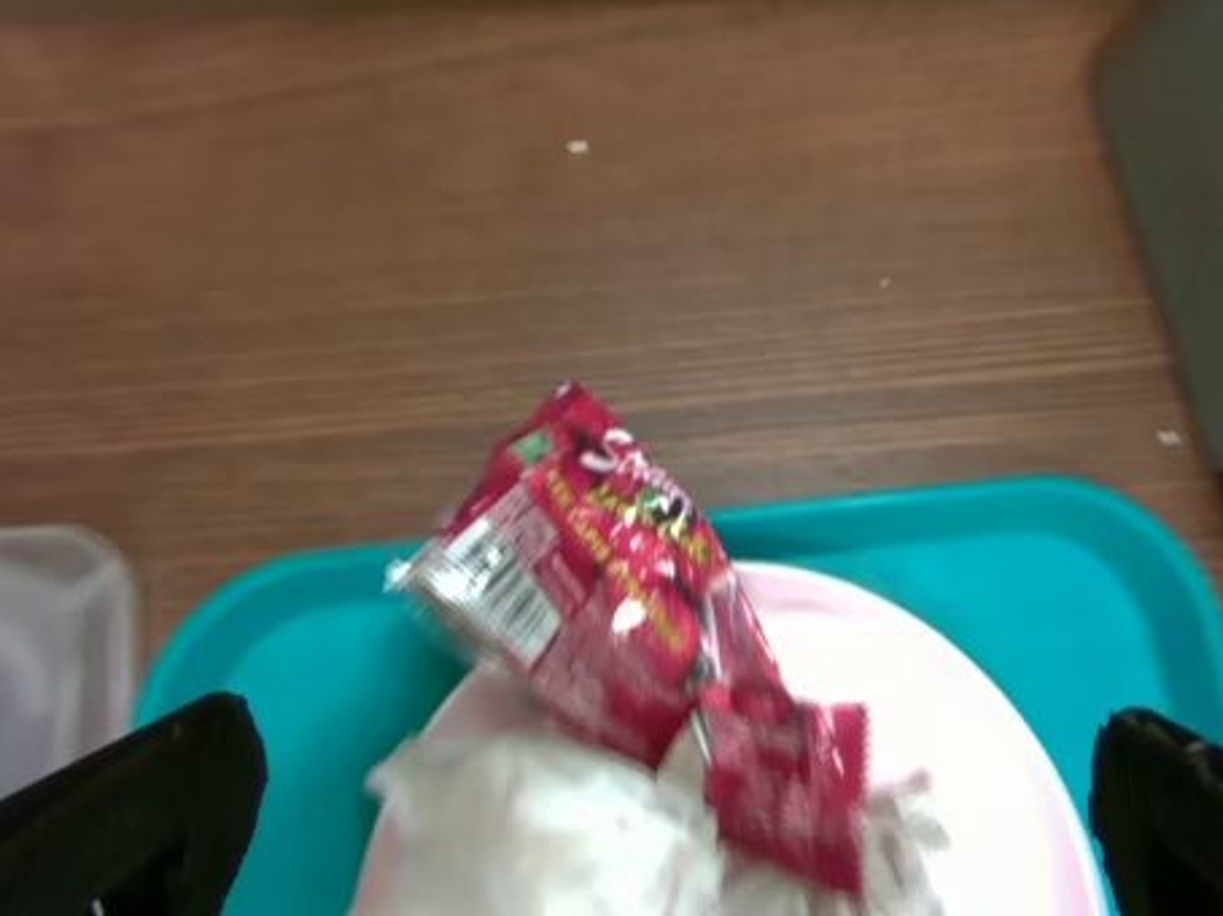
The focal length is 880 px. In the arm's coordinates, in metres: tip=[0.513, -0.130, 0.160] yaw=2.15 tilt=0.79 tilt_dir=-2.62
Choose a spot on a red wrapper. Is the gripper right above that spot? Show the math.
Red wrapper: pixel (575, 569)
Spot straight below the gripper: (643, 741)
Offset right in the picture ≈ -0.018 m
Offset up in the picture ≈ 0.040 m
Picture right, in the arm's axes = (cos(yaw), sin(yaw)) = (cos(2.15), sin(2.15)) = (-0.547, 0.837)
Picture up, in the arm's axes = (-sin(yaw), cos(yaw)) = (-0.837, -0.547)
Move = offset right · picture right + offset up · picture up = -0.018 · (-0.547, 0.837) + 0.040 · (-0.837, -0.547) = (-0.024, -0.037) m
Goal = tip + move = (0.513, -0.130) + (-0.024, -0.037) = (0.489, -0.167) m
Length of the move = √((-0.024)² + (-0.037)²) = 0.044 m
Lined up (within 0.02 m)? 0.044 ≥ 0.02, so no
